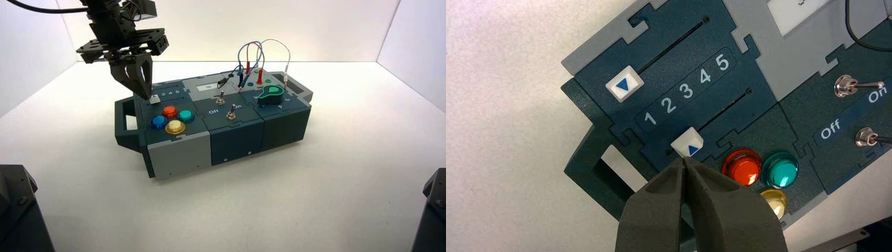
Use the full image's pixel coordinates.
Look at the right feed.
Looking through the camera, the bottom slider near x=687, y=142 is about 14.9 cm away.
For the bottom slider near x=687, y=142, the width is 1.9 cm.
